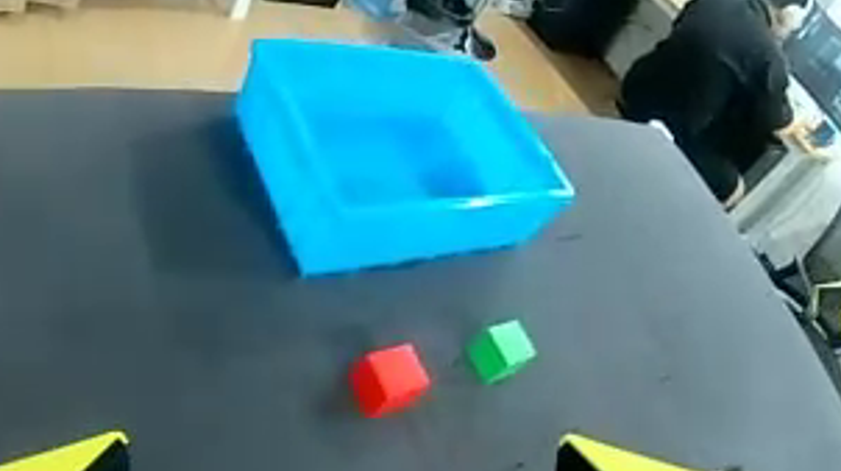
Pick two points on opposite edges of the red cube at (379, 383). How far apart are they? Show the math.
True size: about 4.3 cm
Endpoints: (353, 392), (424, 368)
Size in pixels = sqrt((424 - 353)^2 + (392 - 368)^2) = 75 px
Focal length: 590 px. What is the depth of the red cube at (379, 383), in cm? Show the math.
Distance from the camera = focal length * true size / size in pixels = 590 * 4.3 / 75 = 33.8 cm
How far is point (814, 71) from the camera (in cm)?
193.0
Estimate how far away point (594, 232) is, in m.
0.553
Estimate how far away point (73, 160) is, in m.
0.363
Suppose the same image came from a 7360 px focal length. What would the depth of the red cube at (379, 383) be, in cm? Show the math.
Distance from the camera = focal length * true size / size in pixels = 7360 * 4.3 / 75 = 422.0 cm
